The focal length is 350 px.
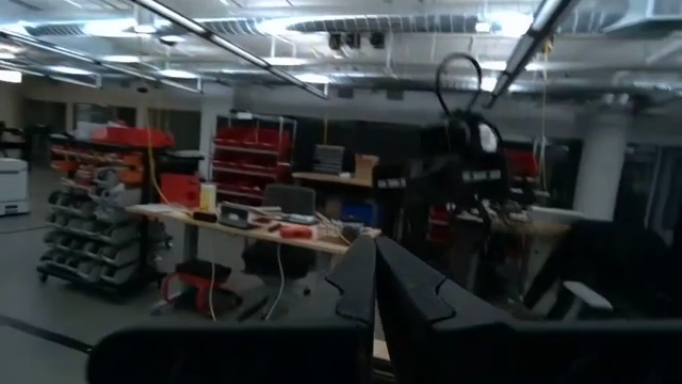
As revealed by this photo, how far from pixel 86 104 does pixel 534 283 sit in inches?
274.70

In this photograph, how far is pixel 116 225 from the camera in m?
3.067

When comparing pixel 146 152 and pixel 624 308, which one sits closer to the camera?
pixel 624 308

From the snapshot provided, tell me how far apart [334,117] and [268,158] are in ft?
4.299

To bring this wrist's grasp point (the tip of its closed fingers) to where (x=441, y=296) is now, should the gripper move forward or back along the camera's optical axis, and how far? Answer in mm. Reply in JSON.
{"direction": "back", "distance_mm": 43}

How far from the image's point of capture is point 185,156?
358.2 cm

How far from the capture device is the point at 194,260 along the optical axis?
3.367m

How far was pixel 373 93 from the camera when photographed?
17.975 ft

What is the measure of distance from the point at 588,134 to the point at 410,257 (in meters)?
5.437

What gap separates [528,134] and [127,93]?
6.347 meters

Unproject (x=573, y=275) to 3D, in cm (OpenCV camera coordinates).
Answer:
(148.2, 51.4, 219.9)

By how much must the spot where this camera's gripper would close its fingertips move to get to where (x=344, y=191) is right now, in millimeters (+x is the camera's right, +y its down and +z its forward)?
(11, -87, 5503)

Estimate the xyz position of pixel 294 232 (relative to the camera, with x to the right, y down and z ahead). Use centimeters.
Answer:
(-36.3, 27.0, 257.7)

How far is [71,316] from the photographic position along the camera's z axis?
2671mm

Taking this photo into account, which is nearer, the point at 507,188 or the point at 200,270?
the point at 507,188

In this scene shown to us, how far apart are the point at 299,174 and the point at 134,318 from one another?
3.417m

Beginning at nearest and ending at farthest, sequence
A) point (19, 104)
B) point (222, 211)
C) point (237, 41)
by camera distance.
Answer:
point (222, 211), point (237, 41), point (19, 104)

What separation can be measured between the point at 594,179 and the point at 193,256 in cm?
487.2

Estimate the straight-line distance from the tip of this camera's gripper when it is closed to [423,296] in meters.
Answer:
0.043

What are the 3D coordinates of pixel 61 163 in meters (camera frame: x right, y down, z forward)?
(-2.738, -0.310, 3.313)

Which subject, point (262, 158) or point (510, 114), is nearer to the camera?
point (510, 114)

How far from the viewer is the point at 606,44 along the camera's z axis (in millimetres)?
3570

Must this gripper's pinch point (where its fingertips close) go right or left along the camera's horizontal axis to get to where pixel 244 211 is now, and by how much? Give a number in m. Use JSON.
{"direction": "left", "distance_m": 0.755}

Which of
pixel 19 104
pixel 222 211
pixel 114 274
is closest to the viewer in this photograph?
pixel 222 211

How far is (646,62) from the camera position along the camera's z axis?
3739 millimetres

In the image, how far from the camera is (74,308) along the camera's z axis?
9.137ft

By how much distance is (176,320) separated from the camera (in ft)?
9.263
